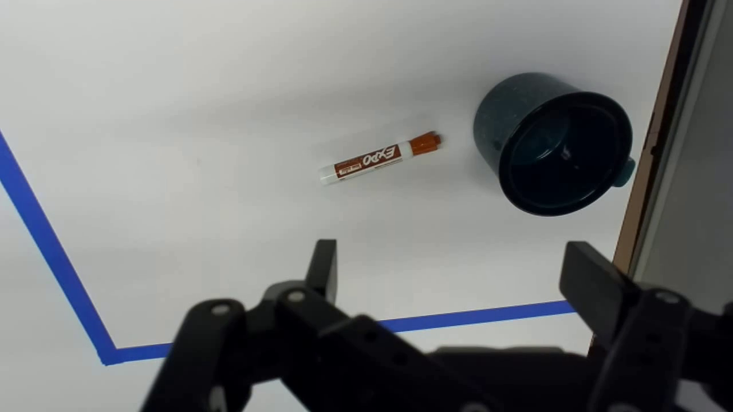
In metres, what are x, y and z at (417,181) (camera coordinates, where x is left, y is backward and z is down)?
(-0.048, -0.425, -0.027)

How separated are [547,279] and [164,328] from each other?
46.2 centimetres

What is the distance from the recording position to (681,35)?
1.12m

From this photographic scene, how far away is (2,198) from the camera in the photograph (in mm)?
405

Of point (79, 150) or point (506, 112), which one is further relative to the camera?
point (79, 150)

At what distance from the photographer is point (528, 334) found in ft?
1.80

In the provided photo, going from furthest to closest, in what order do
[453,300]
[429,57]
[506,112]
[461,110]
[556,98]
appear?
[453,300]
[461,110]
[429,57]
[506,112]
[556,98]

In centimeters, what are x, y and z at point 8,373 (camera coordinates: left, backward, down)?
(44.9, -52.3, 20.6)

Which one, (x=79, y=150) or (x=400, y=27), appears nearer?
(x=400, y=27)

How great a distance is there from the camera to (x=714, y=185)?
45.29 inches

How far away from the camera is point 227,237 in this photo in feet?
1.46

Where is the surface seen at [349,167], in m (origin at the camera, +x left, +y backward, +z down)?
(0.020, -0.403, -0.038)

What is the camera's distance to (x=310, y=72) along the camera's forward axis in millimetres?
365

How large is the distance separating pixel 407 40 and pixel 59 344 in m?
0.53

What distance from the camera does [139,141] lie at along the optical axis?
386mm

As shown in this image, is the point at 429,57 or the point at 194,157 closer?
the point at 429,57

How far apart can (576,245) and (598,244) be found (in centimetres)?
38.3

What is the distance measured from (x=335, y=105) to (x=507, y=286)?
0.979 feet

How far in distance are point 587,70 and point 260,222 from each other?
1.135 ft

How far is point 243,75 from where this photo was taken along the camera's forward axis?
0.36m

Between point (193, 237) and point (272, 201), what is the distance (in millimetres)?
95

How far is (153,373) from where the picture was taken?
53.9 centimetres

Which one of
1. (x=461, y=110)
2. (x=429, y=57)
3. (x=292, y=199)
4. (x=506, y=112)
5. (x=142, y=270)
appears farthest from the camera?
(x=142, y=270)
